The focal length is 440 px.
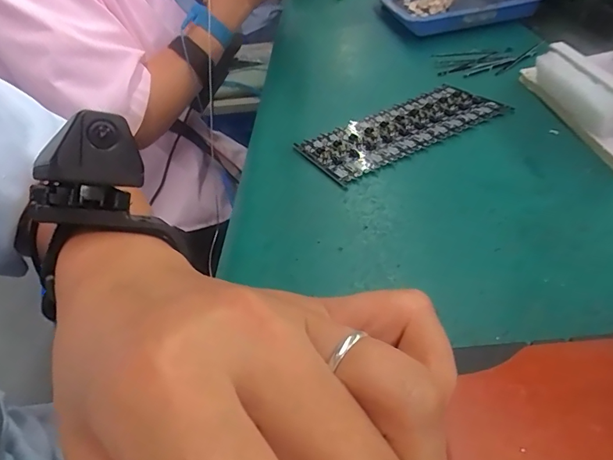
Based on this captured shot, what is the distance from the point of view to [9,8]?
1.353 feet

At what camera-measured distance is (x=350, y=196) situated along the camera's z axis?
1.014 feet

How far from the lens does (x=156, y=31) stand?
0.550 m

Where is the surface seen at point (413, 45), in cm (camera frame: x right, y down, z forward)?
(12.9, -22.3, 53.4)

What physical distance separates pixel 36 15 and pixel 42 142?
0.241 m

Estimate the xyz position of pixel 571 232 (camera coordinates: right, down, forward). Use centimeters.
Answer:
(14.8, 0.1, 24.7)

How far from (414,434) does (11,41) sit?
508 millimetres

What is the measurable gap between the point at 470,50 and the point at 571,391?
445 mm

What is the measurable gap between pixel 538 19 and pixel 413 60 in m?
0.147

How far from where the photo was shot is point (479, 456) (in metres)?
0.128

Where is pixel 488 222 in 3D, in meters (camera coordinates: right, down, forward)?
(0.110, -0.004, 0.266)

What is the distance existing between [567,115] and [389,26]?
1.145 ft

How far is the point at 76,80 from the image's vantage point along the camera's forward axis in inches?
17.93

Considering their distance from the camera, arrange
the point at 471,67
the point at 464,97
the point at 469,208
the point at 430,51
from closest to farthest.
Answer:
the point at 469,208 → the point at 464,97 → the point at 471,67 → the point at 430,51

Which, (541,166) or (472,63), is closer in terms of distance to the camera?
(541,166)

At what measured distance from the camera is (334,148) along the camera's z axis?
13.99 inches

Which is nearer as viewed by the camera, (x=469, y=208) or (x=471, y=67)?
(x=469, y=208)

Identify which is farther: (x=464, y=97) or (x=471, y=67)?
(x=471, y=67)

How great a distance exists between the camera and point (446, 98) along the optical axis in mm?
387

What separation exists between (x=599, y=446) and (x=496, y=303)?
98 mm

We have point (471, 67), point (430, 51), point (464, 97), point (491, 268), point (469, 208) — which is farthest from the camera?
point (430, 51)

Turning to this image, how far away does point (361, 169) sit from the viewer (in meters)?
0.332

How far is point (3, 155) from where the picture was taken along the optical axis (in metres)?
0.240
